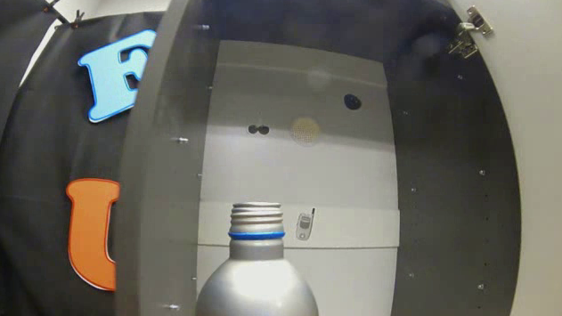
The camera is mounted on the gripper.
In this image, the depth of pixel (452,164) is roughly 13.2 in.
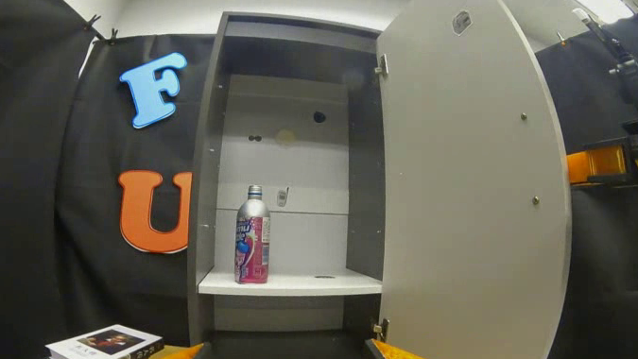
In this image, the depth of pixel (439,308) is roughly 13.1 in.
